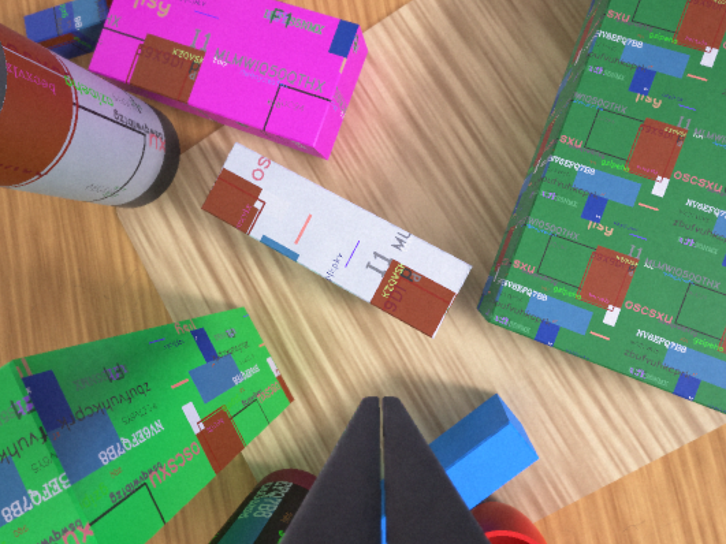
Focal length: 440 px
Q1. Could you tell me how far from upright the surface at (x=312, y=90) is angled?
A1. About 90°.

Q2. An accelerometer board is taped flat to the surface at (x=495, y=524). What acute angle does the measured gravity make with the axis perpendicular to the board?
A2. About 90°.

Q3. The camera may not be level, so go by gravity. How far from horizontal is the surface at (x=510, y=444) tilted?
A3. About 0°.

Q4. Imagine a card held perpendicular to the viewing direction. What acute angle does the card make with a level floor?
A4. About 10°.

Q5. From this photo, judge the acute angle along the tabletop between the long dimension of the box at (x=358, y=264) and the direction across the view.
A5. About 28°.

